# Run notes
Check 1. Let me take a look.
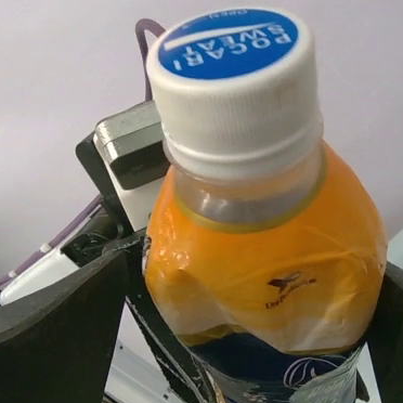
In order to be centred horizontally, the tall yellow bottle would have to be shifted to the left.
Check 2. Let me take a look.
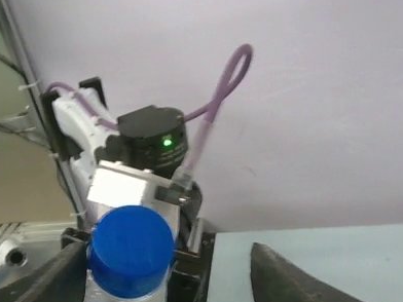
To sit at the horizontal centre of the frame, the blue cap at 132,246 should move right.
